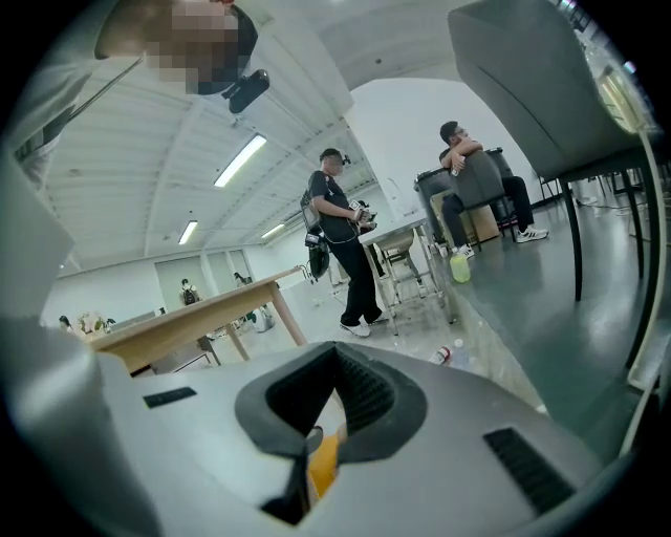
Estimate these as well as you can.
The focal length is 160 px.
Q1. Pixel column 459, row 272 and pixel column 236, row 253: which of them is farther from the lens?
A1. Pixel column 236, row 253.

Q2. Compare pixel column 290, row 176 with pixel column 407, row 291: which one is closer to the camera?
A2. Pixel column 407, row 291.

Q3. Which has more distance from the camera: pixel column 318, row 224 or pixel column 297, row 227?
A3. Pixel column 297, row 227.

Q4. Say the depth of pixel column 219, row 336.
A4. 10.5 feet.

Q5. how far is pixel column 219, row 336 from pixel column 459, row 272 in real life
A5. 15.0 feet.

